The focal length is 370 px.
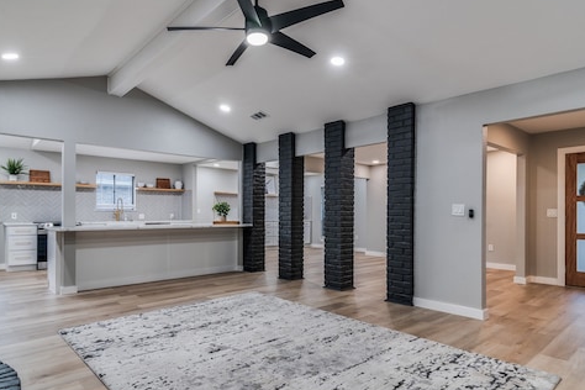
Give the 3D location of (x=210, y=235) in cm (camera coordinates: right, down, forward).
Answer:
(-150, 73, 659)

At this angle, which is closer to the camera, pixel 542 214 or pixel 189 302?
pixel 189 302

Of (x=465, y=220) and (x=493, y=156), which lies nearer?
(x=465, y=220)

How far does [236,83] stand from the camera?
4.93 metres

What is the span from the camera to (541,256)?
21.0 feet

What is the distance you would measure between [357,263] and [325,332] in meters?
4.79

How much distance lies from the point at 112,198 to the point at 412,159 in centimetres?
670

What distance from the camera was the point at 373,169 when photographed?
10.0 meters

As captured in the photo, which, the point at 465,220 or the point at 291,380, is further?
the point at 465,220

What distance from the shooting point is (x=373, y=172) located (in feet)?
32.8

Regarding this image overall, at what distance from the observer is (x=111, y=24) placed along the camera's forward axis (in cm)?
345

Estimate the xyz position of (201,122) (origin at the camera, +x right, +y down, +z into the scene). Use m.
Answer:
(-1.60, -1.25, 6.44)

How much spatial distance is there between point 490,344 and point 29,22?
4713 mm

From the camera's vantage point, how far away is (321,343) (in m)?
3.16

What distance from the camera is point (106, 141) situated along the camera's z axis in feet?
17.2

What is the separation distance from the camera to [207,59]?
14.5 ft

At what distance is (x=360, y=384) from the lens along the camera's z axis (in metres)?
2.42

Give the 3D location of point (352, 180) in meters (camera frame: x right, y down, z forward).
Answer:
(0.86, -0.20, 5.58)

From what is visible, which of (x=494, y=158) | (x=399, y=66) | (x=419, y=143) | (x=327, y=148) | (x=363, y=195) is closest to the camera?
(x=399, y=66)

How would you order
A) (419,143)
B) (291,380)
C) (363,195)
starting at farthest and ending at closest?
1. (363,195)
2. (419,143)
3. (291,380)

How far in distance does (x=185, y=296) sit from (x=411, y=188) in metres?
3.19

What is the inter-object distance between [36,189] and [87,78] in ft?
11.6

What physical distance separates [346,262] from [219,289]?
1.89 m
